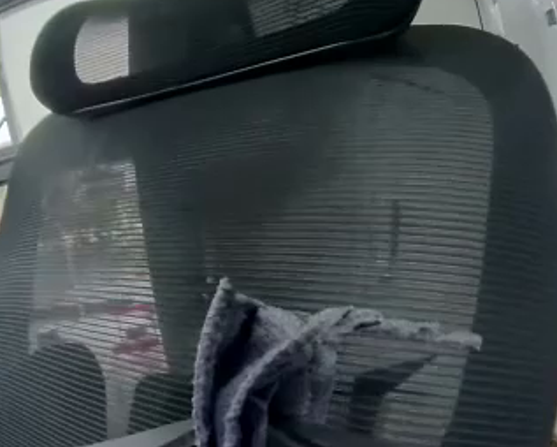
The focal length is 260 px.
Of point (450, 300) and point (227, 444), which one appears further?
point (450, 300)

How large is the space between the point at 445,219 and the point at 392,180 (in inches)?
1.55

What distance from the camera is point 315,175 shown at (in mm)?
178

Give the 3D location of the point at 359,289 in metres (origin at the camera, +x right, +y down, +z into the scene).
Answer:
(0.046, 0.036, 0.147)

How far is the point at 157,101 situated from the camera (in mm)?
231

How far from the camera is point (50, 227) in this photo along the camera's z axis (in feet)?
0.674

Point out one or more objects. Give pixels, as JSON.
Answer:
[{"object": "grey cloth", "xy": [260, 398]}]

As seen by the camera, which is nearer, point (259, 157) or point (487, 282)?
point (487, 282)

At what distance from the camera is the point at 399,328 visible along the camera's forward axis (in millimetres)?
134

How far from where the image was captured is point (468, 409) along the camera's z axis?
0.356 feet

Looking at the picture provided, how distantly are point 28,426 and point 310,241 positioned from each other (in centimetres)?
28.9

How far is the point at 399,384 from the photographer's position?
11.9 cm

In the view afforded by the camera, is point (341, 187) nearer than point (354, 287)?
No

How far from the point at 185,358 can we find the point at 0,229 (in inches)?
11.33

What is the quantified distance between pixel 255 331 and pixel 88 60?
30.2 centimetres

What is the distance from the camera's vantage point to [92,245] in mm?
189

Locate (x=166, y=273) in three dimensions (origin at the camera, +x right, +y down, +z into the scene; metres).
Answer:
(-0.076, 0.032, 0.169)

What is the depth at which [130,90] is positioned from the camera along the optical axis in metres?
0.228
